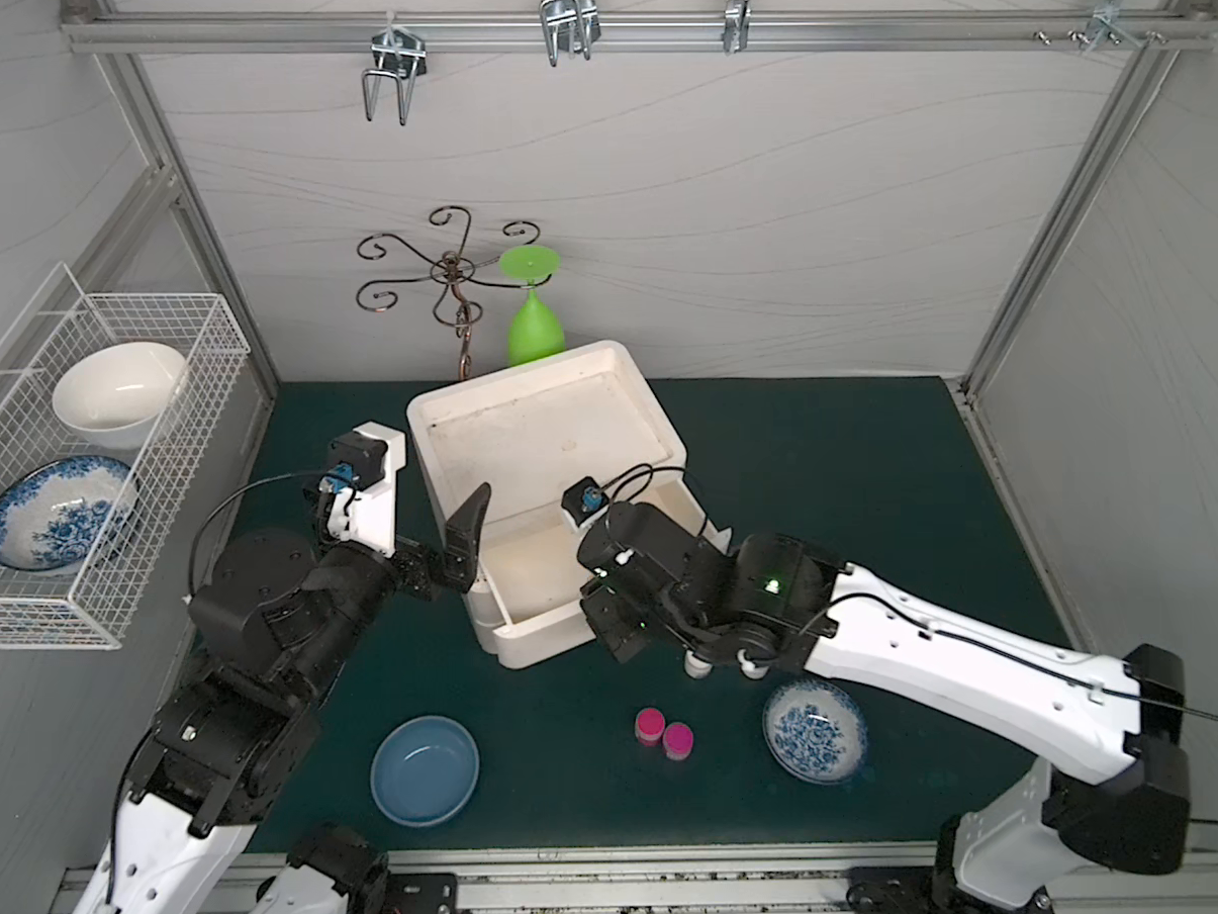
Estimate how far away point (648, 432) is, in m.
0.85
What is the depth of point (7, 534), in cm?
62.6
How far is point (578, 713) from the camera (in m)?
0.85
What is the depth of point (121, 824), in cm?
42.5
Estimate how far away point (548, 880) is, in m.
0.78
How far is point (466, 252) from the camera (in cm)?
95.9
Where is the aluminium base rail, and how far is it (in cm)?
(500, 907), 75.9 cm
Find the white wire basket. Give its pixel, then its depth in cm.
(34, 500), 64.8 cm
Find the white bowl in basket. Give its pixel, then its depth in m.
(116, 394), 0.747 m
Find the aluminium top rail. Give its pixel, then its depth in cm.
(621, 30), 81.3 cm
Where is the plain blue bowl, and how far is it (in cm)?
(425, 770), 82.1 cm
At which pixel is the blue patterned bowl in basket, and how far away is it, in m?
(64, 513), 0.663 m
